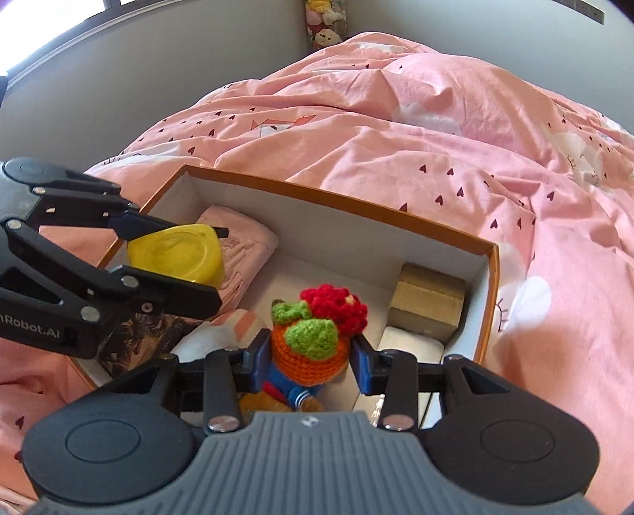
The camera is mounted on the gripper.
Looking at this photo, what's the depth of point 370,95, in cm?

~49.3cm.

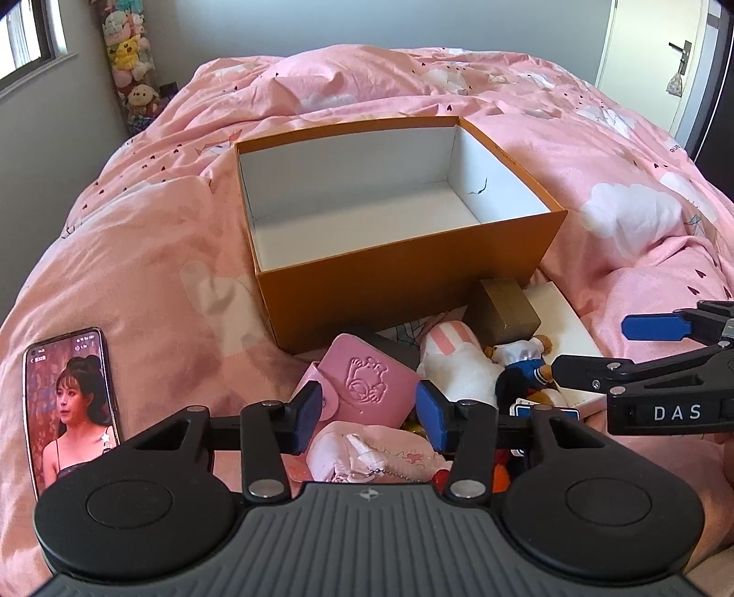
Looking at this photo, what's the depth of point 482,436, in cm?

~8.0cm.

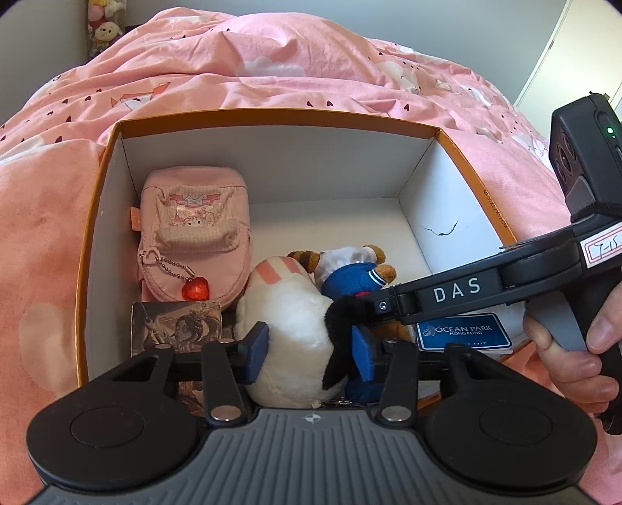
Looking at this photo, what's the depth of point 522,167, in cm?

~31.8cm.

